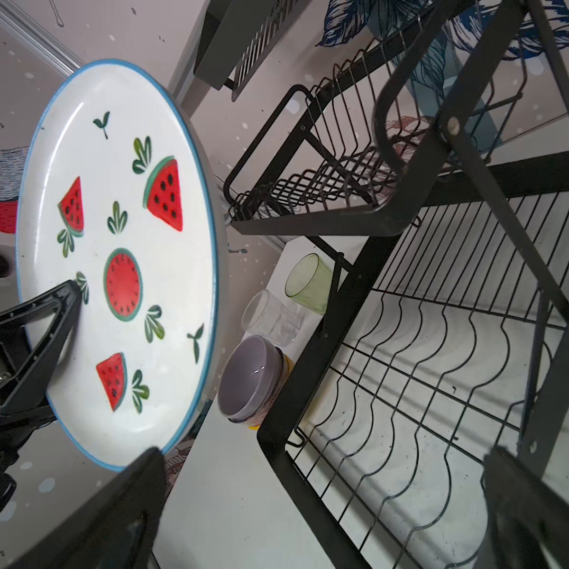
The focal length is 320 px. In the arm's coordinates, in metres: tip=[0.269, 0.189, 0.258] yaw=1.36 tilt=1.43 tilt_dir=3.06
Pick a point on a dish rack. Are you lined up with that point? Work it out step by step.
Dish rack: at (439, 368)
Where the gripper would land, going straight down: below the image
Error right in the image ≈ -0.037 m
Error up in the image ≈ 0.178 m
Image right, in the arm's axes = (cos(yaw), sin(yaw)) = (cos(1.36), sin(1.36)) = (0.209, 0.978)
Image up, in the arm's axes = (-sin(yaw), cos(yaw)) = (-0.978, 0.209)
Move = error right × image right + error up × image up = -0.037 × (0.209, 0.978) + 0.178 × (-0.978, 0.209) = (-0.182, 0.001) m
Goal = tip + move = (0.269, 0.189) + (-0.182, 0.001) = (0.087, 0.190) m
Distance to move = √((-0.182)² + 0.001²) = 0.182 m
Lined up (within 0.02 m)? 0.182 ≥ 0.02, so no
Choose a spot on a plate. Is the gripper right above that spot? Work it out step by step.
Plate: at (120, 224)
Where the gripper would land, going straight down: below the image
Error right in the image ≈ -0.078 m
Error up in the image ≈ 0.121 m
Image right, in the arm's axes = (cos(yaw), sin(yaw)) = (cos(1.36), sin(1.36)) = (0.209, 0.978)
Image up, in the arm's axes = (-sin(yaw), cos(yaw)) = (-0.978, 0.209)
Move = error right × image right + error up × image up = -0.078 × (0.209, 0.978) + 0.121 × (-0.978, 0.209) = (-0.135, -0.051) m
Goal = tip + move = (0.269, 0.189) + (-0.135, -0.051) = (0.134, 0.138) m
Distance to move = √((-0.135)² + (-0.051)²) = 0.144 m
Lined up (within 0.02 m)? 0.144 ≥ 0.02, so no
